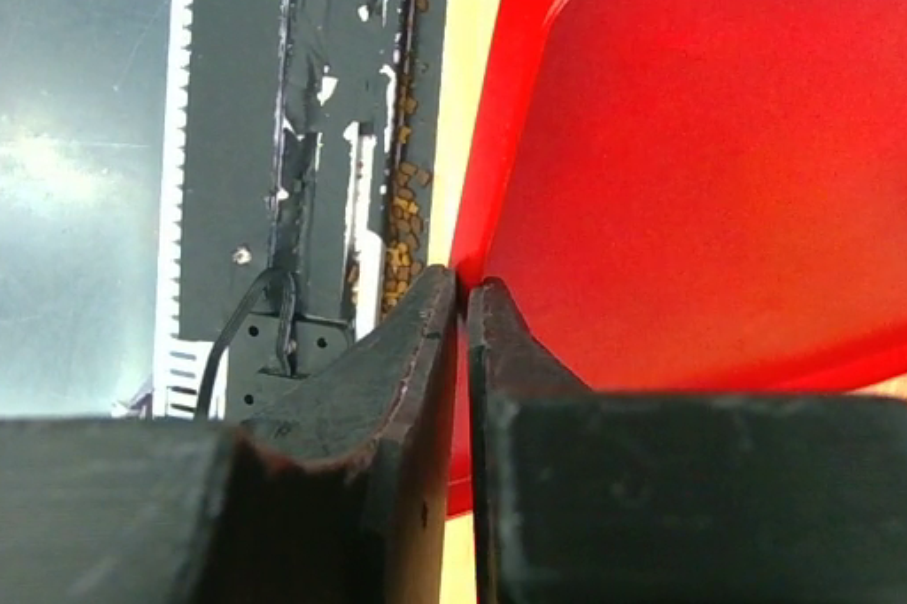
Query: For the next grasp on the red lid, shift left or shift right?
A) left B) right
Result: B)
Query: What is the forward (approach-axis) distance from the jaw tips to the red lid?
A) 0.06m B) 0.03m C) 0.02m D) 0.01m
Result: B)
